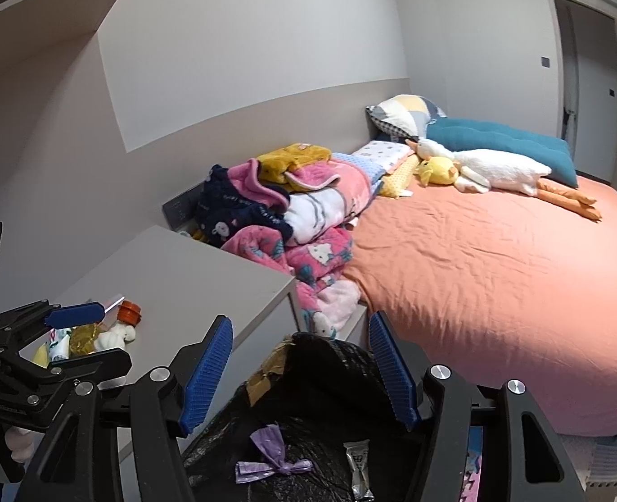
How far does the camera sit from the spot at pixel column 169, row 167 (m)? Approx. 0.686 metres.
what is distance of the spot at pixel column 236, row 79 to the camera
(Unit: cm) Approx. 77.5 centimetres.
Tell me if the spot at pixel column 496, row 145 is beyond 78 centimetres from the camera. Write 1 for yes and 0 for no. 1
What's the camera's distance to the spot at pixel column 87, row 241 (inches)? Approx. 20.9 inches.
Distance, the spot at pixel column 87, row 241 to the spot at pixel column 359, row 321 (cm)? Approx. 76.8 centimetres.
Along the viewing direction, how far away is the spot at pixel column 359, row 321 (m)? Approx. 0.759 metres.
